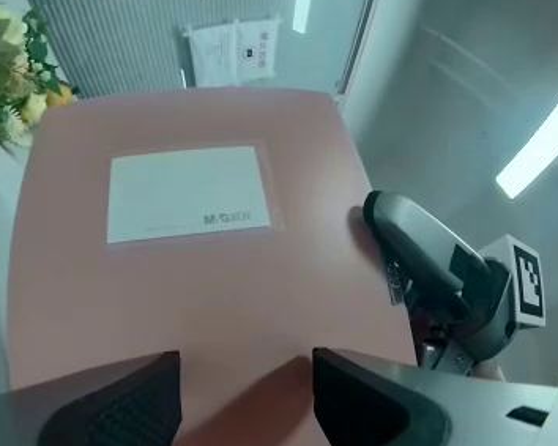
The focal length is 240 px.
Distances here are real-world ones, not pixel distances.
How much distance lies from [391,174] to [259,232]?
2926 mm

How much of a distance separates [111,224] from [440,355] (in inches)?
8.36

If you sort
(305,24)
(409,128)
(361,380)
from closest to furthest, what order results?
(361,380), (305,24), (409,128)

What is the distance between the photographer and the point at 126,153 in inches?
4.32

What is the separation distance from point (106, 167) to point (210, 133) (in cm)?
6.0

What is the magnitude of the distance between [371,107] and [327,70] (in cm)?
78.7

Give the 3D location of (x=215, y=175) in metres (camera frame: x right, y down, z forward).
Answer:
(-0.032, -0.024, 0.117)

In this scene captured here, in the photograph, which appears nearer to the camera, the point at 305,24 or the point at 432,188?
the point at 305,24

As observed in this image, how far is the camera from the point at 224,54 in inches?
40.45

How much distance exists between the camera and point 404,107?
2.148 m

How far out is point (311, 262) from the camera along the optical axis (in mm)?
115

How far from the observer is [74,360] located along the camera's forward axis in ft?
0.245

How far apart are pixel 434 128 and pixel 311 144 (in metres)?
2.499

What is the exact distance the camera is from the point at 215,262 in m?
0.104

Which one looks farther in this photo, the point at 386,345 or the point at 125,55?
the point at 125,55

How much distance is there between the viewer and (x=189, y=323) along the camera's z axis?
0.093m

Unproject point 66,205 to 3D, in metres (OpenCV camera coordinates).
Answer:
(-0.108, -0.010, 0.095)

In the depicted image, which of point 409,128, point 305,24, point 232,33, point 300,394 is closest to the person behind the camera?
point 300,394

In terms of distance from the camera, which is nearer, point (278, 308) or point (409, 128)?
point (278, 308)

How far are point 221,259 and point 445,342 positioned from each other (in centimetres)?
16.1

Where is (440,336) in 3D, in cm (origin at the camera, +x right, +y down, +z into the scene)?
(11.8, 7.9, 14.7)

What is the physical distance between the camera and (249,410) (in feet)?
0.284

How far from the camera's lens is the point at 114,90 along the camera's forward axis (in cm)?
86.2
